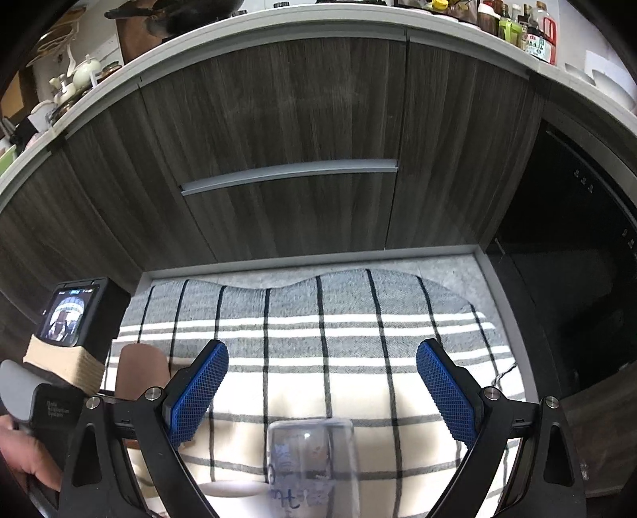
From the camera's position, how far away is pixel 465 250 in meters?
0.853

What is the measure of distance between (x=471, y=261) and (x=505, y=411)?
0.987 m

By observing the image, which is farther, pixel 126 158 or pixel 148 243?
pixel 148 243

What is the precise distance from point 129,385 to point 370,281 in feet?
0.935

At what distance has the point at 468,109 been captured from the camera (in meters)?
0.414

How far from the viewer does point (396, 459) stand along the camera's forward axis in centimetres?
16.8

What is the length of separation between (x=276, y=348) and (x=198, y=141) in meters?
0.515

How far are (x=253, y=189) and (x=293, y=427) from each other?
584mm

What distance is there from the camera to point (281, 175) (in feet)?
1.885

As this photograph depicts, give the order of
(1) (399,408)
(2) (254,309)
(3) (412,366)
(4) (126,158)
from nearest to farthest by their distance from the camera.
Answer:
(1) (399,408) < (3) (412,366) < (2) (254,309) < (4) (126,158)

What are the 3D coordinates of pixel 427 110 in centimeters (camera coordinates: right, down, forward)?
(24.2, -37.4, 43.4)

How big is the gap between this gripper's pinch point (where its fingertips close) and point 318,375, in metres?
0.113

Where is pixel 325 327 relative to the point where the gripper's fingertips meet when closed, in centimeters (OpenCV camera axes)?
(0.3, 2.0, 12.5)

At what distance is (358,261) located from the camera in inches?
34.45

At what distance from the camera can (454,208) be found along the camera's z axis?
673 millimetres

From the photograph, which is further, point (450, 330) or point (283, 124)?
point (283, 124)

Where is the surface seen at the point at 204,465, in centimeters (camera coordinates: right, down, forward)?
(-11.7, 19.0, 16.7)

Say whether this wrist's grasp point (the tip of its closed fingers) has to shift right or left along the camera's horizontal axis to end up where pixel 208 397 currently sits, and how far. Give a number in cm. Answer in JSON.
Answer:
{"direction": "left", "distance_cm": 4.8}

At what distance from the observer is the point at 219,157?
0.516 meters

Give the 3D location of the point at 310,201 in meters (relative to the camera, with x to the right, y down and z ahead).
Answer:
(-0.032, -0.197, 0.646)

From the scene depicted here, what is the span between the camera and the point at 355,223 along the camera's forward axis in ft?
2.359

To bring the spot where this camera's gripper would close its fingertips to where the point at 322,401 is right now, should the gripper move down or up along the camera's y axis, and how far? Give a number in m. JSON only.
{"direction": "down", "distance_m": 0.083}

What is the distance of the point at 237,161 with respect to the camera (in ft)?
1.748

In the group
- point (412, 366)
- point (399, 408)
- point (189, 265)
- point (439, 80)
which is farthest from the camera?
point (189, 265)

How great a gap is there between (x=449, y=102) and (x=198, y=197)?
0.691 metres

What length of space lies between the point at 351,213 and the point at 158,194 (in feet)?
1.882
